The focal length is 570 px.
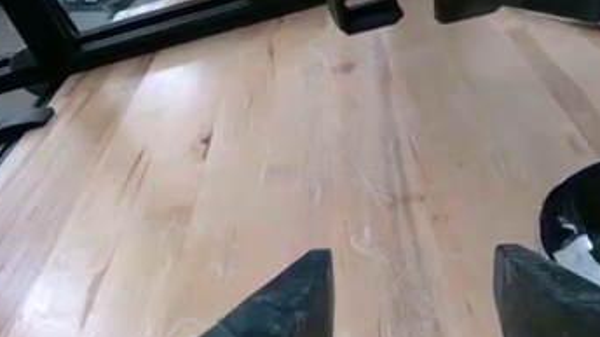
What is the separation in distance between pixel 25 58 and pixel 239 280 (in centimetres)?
45.8

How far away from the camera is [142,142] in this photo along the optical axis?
1.441ft

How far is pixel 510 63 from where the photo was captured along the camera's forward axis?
0.367 m

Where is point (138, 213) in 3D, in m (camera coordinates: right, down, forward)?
(-0.096, 0.028, 0.357)

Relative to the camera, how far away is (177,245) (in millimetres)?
319

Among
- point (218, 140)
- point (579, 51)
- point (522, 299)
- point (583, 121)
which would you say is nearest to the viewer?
point (522, 299)

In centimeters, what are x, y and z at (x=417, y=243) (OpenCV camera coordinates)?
(5.5, 3.5, 26.1)

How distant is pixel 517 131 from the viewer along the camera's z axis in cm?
30.6

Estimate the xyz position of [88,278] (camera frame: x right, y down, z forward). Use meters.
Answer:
(-0.113, 0.060, 0.319)

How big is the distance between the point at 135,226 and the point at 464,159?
0.195 metres

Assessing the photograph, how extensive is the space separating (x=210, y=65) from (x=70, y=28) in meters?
0.190

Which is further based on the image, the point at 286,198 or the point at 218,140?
the point at 218,140

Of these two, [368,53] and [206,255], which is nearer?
[206,255]

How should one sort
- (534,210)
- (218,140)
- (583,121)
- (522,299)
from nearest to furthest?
(522,299), (534,210), (583,121), (218,140)

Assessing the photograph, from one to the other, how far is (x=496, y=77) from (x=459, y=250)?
6.12 inches

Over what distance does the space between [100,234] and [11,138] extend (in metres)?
0.224

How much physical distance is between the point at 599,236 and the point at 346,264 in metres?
0.111

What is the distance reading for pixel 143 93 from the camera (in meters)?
0.518

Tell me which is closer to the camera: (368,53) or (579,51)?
(579,51)

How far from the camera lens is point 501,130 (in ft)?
1.024

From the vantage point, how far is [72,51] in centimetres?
61.3

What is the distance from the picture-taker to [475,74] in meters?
0.370

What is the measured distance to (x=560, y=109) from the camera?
309 mm
